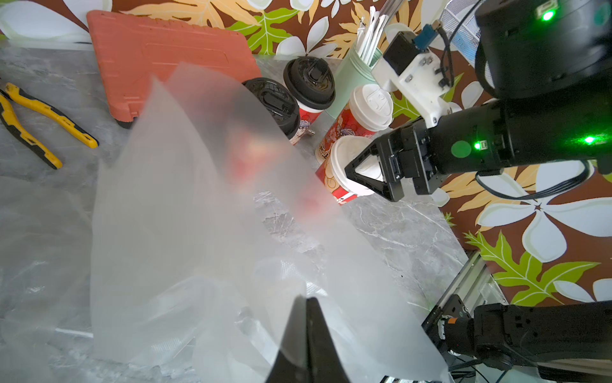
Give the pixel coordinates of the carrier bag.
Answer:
(185, 213)

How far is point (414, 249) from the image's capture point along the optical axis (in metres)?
0.545

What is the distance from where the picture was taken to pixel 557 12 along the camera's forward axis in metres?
0.117

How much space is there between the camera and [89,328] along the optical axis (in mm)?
248

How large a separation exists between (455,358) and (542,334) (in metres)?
0.196

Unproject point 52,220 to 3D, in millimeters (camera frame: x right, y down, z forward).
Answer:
(-314, 36, 267)

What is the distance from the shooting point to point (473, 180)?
62.5cm

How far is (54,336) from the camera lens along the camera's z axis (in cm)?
23.4

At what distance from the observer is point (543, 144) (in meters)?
0.150

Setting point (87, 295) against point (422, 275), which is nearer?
point (87, 295)

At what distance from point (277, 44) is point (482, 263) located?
85.6 centimetres

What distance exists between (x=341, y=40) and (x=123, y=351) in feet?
2.789

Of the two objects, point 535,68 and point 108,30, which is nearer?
point 535,68

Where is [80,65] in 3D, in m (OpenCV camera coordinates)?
(-0.371, -0.192, 0.354)

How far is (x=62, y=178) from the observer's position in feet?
0.946

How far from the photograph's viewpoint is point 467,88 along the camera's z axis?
22.72 inches

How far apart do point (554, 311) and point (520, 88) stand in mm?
374

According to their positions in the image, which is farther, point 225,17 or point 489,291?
point 489,291
